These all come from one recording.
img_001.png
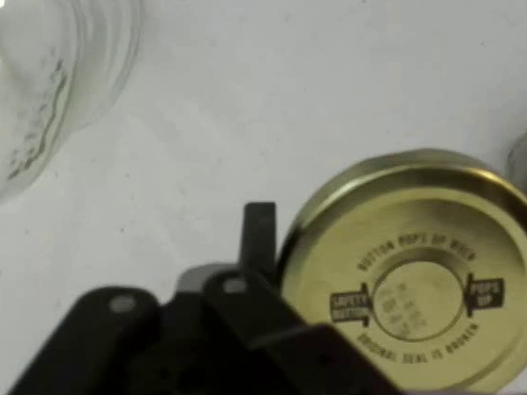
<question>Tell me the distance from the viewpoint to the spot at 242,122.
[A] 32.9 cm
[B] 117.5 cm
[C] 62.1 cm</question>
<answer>A</answer>
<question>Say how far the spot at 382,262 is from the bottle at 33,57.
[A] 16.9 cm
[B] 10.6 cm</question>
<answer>B</answer>
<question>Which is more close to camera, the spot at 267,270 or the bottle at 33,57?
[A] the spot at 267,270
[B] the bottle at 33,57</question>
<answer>A</answer>
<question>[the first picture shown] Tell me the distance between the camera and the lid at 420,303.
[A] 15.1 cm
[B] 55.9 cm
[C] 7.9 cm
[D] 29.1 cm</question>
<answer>A</answer>
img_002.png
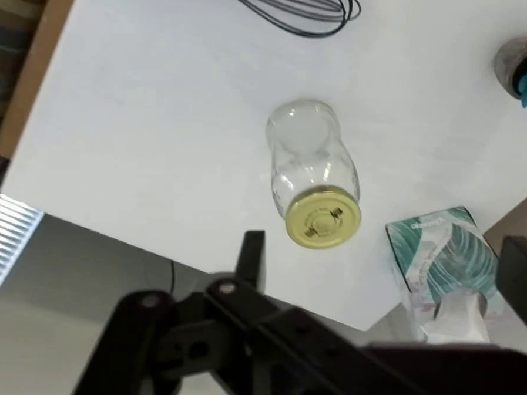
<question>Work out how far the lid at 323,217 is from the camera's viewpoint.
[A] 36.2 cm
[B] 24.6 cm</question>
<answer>A</answer>
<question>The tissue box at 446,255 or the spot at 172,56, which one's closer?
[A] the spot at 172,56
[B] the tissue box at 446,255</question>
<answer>A</answer>
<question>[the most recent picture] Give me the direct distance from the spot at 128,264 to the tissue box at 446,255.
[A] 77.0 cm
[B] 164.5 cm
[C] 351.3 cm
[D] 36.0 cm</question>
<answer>A</answer>
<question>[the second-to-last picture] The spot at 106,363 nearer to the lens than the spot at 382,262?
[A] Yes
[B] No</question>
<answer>A</answer>
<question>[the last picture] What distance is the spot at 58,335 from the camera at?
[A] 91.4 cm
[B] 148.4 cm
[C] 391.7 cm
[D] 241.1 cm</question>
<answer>A</answer>
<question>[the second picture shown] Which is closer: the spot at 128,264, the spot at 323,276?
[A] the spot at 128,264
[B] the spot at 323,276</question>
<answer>B</answer>
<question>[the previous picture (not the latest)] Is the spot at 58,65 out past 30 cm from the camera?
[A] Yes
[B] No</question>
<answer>B</answer>
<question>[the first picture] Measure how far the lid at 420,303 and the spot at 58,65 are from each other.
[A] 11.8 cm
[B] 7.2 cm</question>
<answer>A</answer>
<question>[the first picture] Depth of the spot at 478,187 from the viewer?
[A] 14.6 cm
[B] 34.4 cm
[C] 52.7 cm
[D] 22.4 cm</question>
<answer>A</answer>
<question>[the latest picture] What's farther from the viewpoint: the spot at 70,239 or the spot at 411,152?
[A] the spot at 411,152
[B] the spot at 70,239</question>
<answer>B</answer>
